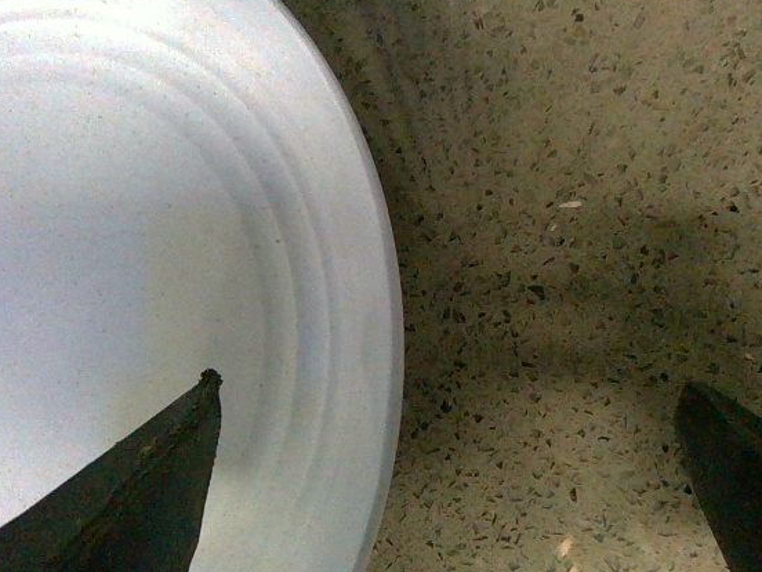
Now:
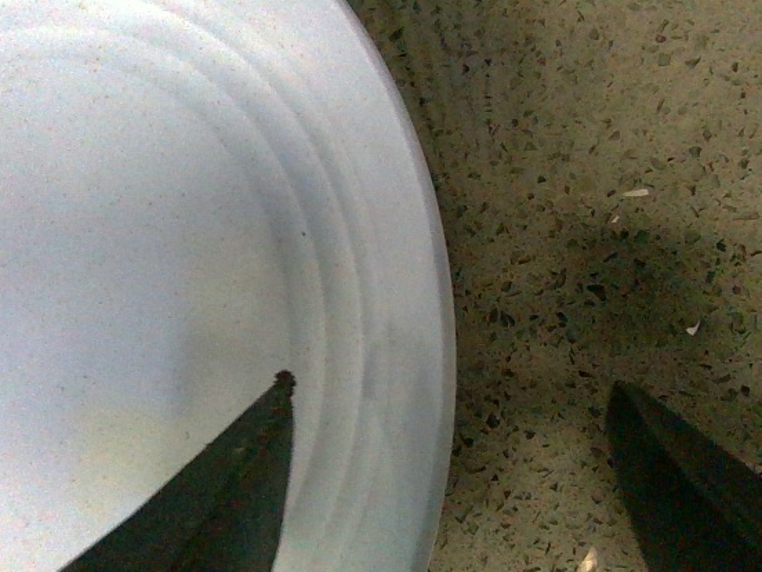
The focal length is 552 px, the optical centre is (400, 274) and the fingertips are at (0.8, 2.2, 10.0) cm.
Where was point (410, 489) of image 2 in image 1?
[370, 464]
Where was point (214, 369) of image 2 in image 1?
[198, 362]
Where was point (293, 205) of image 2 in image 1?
[268, 215]
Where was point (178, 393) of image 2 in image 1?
[166, 383]
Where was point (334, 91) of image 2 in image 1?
[305, 116]
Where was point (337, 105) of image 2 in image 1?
[307, 128]
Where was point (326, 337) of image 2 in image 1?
[297, 333]
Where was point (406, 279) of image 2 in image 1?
[365, 281]
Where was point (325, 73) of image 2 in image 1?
[296, 100]
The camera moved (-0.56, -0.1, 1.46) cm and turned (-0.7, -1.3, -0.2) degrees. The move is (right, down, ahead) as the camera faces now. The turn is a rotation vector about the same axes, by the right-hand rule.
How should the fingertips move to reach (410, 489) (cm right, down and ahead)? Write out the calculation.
Match in image 1: (370, 464)
Lens distortion: small
Without the rotation = (370, 464) rotated by (0.7, 1.3, 0.2) degrees = (382, 456)
Parallax in y = 456 - 489 = -33 px
Pixels from centre = 456 - 274 = 182 px
Depth = (focal length * move down - pixels from centre * move ahead) / parallax = (552 * (-0.1) - 182 * 1.46) / (-33) = (-55.2 - 265.72) / (-33) = -320.92 / (-33) = 9.7 cm
Right of the camera = (x - centre x) * depth / focal length = (410 - 400) * 9.7 / 552 = 0.2 cm
Down from the camera = (y - centre y) * depth / focal length = (489 - 274) * 9.7 / 552 = 3.8 cm
Offset = (right, down, depth) - fingertips = (0.2, 3.8, 9.7) - (0.8, 2.2, 10.0) = (-0.6, 1.6, -0.3) cm
Between the fingers? maybe
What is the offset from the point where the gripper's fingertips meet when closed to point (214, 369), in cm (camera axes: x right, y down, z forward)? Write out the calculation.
Match in image 1: (198, 362)
Lens distortion: small
Without the rotation = (198, 362) rotated by (0.7, 1.3, 0.2) degrees = (212, 354)
Parallax in y = 354 - 369 = -15 px
Pixels from centre = 354 - 274 = 80 px
Depth = (focal length * move down - pixels from centre * move ahead) / parallax = (552 * (-0.1) - 80 * 1.46) / (-15) = (-55.2 - 116.8) / (-15) = -172 / (-15) = 11.5 cm
Right of the camera = (x - centre x) * depth / focal length = (214 - 400) * 11.5 / 552 = -3.9 cm
Down from the camera = (y - centre y) * depth / focal length = (369 - 274) * 11.5 / 552 = 2.0 cm
Offset = (right, down, depth) - fingertips = (-3.9, 2.0, 11.5) - (0.8, 2.2, 10.0) = (-4.7, -0.2, 1.5) cm
Between the fingers? maybe
